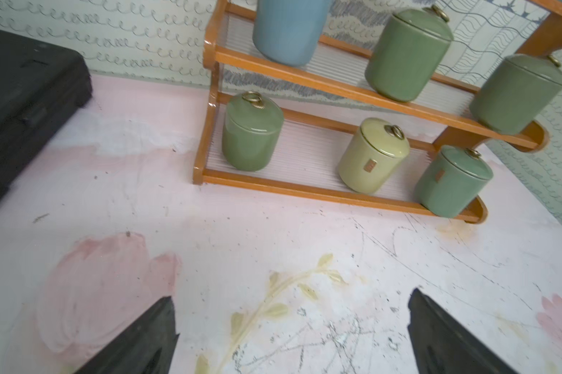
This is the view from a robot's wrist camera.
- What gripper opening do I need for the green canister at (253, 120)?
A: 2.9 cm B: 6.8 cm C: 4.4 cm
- B: 6.8 cm
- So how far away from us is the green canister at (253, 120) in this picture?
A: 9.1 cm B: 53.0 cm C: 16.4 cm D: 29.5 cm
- D: 29.5 cm
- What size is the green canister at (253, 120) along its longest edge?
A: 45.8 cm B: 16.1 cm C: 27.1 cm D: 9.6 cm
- D: 9.6 cm
